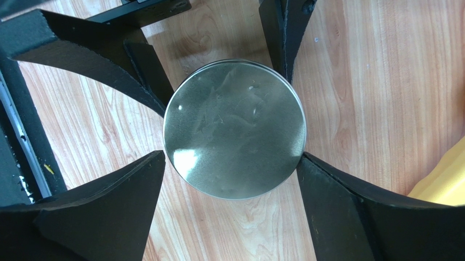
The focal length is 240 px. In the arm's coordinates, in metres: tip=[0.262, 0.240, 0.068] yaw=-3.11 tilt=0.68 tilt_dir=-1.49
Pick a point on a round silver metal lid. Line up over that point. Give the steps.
Round silver metal lid: pixel (234, 128)
Going straight down, the gripper lands at: (228, 156)
Error right in the image ≈ 0.004 m
Error up in the image ≈ 0.022 m
Image right, in the arm's axes = (cos(yaw), sin(yaw)) = (cos(-3.11), sin(-3.11)) = (-1.000, -0.032)
Image up, in the arm's axes = (-sin(yaw), cos(yaw)) = (0.032, -1.000)
Move = error right × image right + error up × image up = 0.004 × (-1.000, -0.032) + 0.022 × (0.032, -1.000) = (-0.003, -0.022) m
Goal = tip + move = (0.262, 0.240) + (-0.003, -0.022) = (0.259, 0.218) m
Distance to move = √((-0.003)² + (-0.022)²) = 0.022 m
Lined up before the move (within 0.02 m)? 0.022 ≥ 0.02, so no
